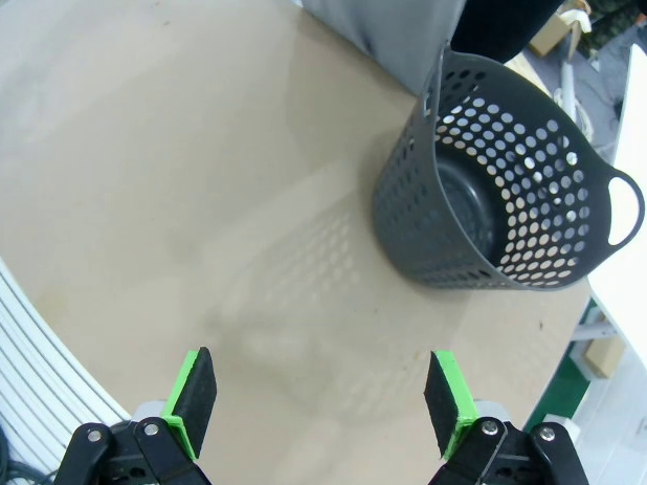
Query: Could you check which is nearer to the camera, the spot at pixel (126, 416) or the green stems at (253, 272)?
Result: I'd need a view that shows the green stems, and this one doesn't.
Query: At which pixel can you see a black basket, and how far away, in centimeters?
Result: (490, 201), 50.0 centimeters
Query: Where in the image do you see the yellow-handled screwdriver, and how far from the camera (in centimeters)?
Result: I can't find the yellow-handled screwdriver in this picture.
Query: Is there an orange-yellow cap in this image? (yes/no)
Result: No.
Query: i need the depth for the spot at pixel (539, 211)
[centimeters]
Result: Roughly 42.4 centimeters.
